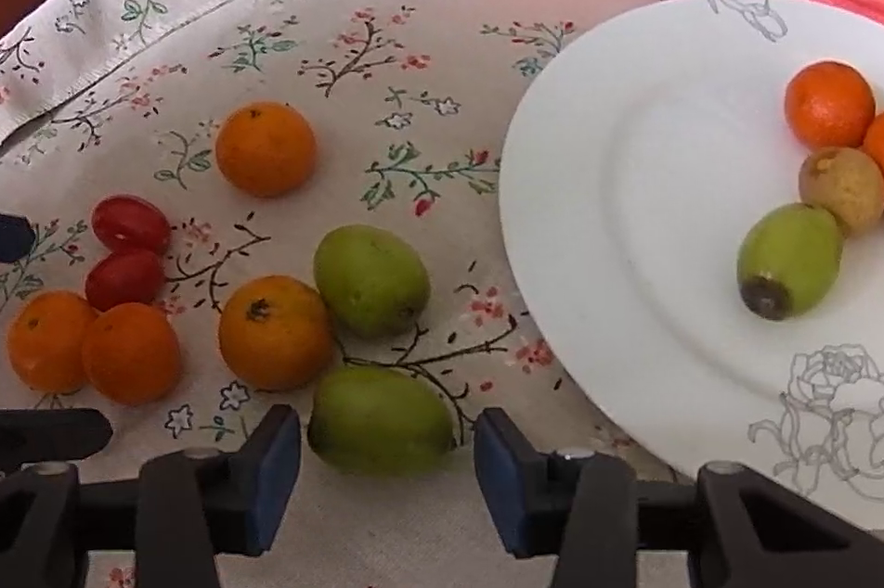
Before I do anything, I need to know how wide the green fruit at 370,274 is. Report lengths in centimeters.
I'd put it at 2.8 centimeters.
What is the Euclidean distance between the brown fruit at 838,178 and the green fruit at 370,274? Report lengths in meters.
Around 0.134 meters, point to point.
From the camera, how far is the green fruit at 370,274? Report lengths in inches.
Roughly 7.1 inches from the viewpoint.
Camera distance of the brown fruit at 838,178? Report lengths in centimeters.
Approximately 16.1 centimeters.
